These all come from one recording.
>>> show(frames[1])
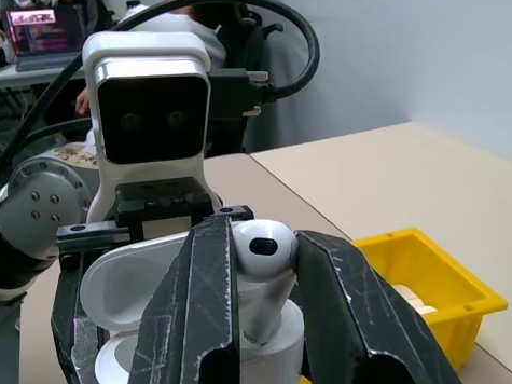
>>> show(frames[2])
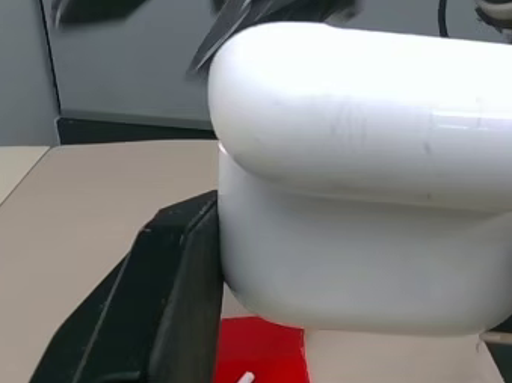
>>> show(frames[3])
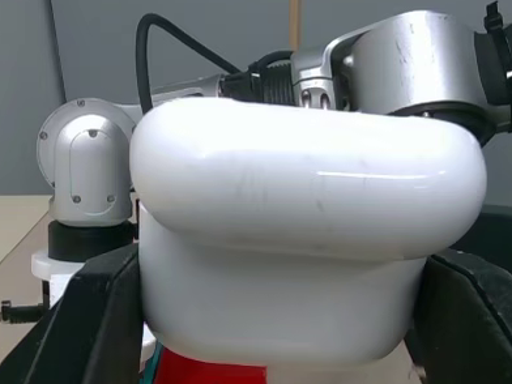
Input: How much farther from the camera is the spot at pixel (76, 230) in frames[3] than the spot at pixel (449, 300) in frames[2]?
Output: 219 mm
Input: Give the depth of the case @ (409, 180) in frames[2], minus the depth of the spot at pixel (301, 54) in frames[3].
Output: -234 mm
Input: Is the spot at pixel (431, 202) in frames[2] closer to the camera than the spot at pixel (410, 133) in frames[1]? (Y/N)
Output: Y
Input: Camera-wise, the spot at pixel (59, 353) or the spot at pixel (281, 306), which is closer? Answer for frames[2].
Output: the spot at pixel (59, 353)
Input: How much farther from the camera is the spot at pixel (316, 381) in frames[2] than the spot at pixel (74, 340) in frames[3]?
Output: 272 mm
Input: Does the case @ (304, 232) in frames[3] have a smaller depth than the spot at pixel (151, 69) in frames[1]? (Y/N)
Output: Y
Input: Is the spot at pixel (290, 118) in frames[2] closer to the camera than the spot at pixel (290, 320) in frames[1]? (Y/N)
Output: Y
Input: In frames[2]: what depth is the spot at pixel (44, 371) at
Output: ~65 mm
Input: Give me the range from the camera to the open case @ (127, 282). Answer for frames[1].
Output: ~112 mm
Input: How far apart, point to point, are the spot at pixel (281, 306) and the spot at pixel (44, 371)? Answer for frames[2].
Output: ~38 mm
